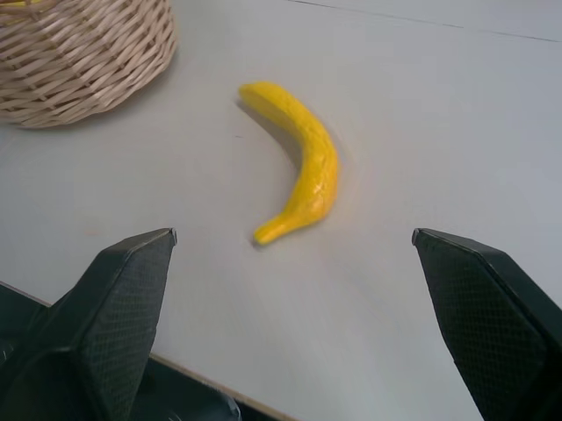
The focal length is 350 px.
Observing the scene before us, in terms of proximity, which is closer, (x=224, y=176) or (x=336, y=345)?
(x=336, y=345)

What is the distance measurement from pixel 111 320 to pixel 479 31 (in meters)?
0.423

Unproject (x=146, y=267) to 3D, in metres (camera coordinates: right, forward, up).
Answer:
(-0.030, 0.081, -0.014)

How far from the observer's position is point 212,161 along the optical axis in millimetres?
274

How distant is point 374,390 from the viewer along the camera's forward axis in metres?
0.173

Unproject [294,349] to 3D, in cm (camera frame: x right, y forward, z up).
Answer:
(1.0, 19.4, -7.9)

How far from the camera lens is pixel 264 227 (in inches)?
8.67

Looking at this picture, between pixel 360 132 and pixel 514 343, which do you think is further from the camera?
pixel 360 132

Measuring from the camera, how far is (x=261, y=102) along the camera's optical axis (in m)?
0.275

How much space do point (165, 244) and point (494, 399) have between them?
3.28 inches

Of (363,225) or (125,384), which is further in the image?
(363,225)

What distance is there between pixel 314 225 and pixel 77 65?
21.3cm

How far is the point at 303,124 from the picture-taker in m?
0.248

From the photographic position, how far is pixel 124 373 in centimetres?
6.7

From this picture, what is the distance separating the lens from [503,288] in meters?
0.065

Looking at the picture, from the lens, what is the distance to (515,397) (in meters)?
0.061

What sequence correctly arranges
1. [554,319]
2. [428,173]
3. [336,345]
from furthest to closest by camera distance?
[428,173] → [336,345] → [554,319]

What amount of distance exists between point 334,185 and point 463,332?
0.161 metres

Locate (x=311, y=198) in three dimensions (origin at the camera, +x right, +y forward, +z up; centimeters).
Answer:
(2.2, 22.1, 0.7)

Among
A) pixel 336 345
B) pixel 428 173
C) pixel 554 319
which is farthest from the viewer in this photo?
pixel 428 173

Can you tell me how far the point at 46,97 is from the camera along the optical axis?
0.264 m

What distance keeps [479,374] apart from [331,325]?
0.131m

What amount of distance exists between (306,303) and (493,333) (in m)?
0.146
